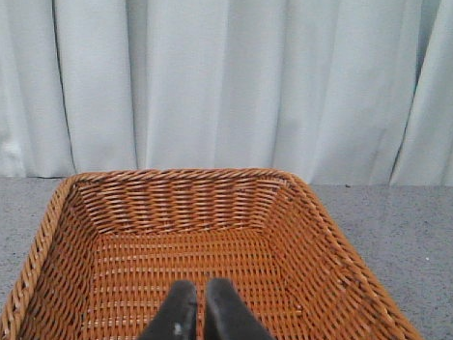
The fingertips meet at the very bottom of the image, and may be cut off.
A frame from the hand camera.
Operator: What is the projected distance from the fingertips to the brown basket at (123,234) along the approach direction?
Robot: The gripper's remaining advance to be level with the brown basket at (123,234) is 13.7 in.
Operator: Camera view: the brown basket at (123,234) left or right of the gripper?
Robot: To bring the tool in line with the brown basket at (123,234), nudge it left.
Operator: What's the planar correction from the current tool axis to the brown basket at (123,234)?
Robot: The alignment correction needed for the brown basket at (123,234) in the tool frame is 2.9 in left and 5.2 in down.
